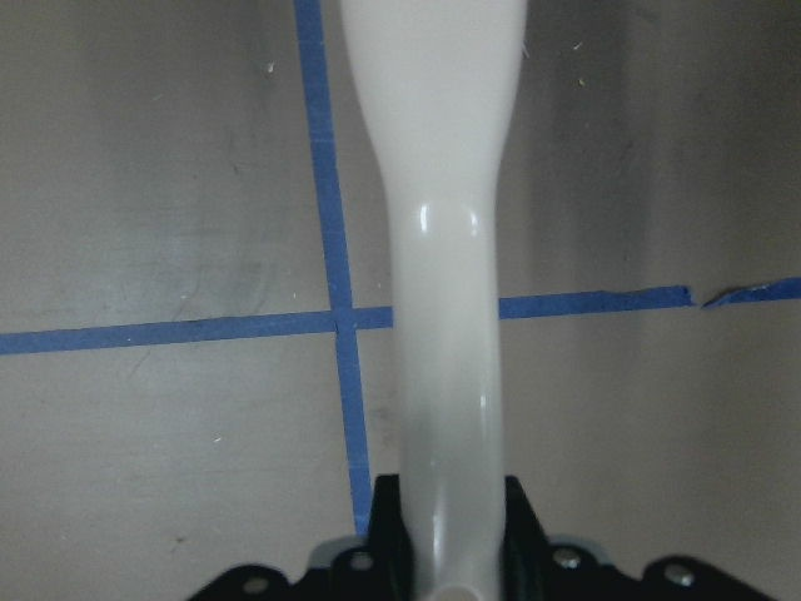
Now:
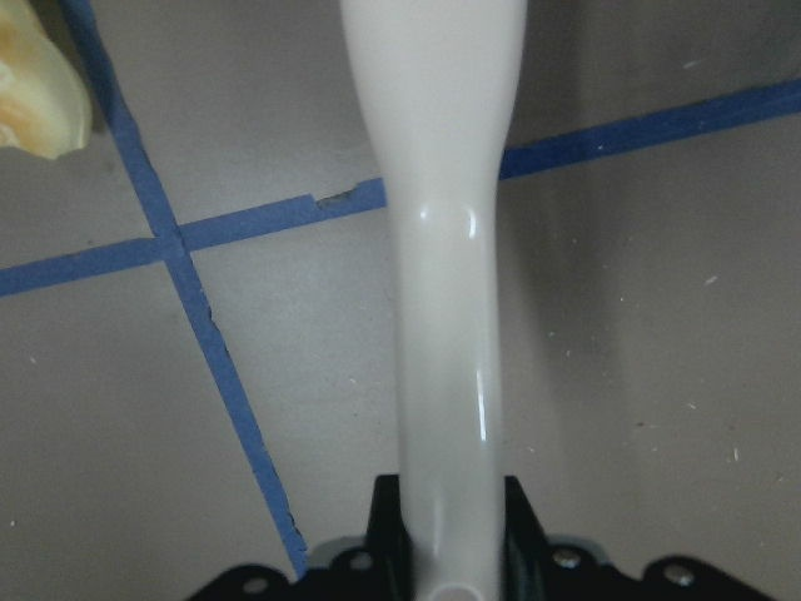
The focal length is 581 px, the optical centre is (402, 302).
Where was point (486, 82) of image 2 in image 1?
moved
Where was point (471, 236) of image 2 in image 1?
moved
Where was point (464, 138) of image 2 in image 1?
moved
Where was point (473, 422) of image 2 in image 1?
moved
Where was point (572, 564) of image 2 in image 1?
on the gripper
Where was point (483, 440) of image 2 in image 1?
moved
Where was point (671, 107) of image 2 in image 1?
[175, 320]
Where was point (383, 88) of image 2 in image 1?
moved
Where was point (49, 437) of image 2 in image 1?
out of view
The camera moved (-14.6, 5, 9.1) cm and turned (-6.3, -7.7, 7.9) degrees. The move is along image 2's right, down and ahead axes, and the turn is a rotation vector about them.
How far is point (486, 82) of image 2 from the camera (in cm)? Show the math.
In image 1: it moved, so can't triangulate
Estimated depth ≈ 11.8 cm
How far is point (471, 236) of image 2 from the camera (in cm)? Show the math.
In image 1: it moved, so can't triangulate
Estimated depth ≈ 12.1 cm
